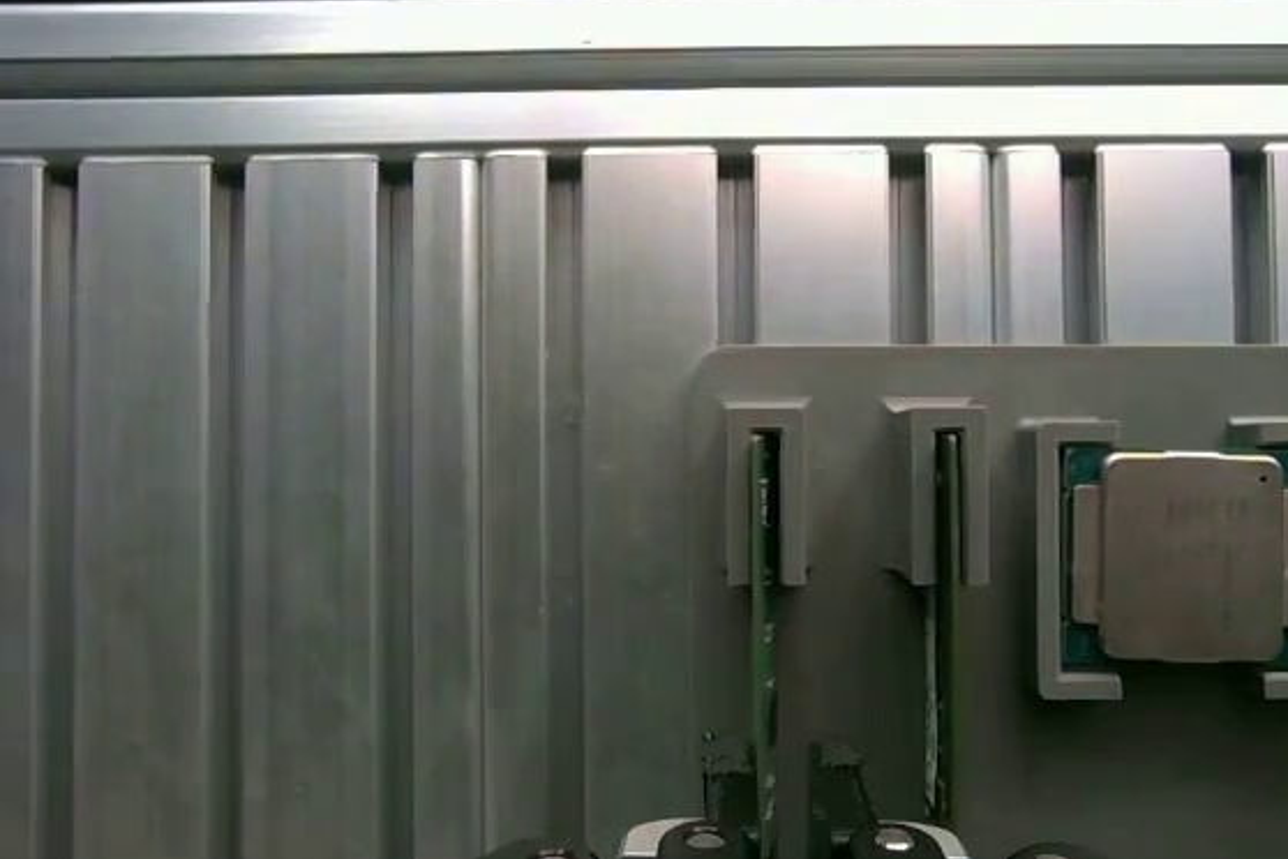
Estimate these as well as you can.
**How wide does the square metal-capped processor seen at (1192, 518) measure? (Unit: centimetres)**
3.7 cm

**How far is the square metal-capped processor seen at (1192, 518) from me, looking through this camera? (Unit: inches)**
7.3 in

